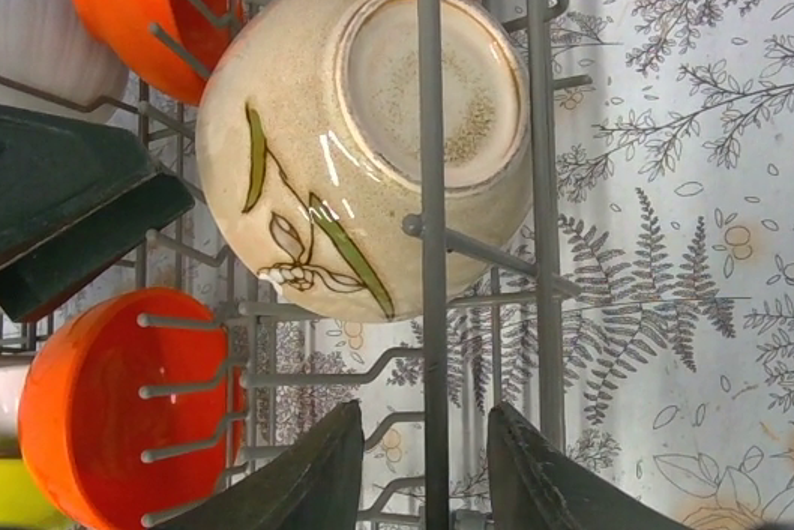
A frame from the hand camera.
Is it true that the orange bowl at [90, 425] is anywhere but the left half of the image?
1. no
2. yes
=> 1
Want the orange bowl at [90, 425] closer to the image centre? Push it from which side, right or left?
1. left
2. right
=> 1
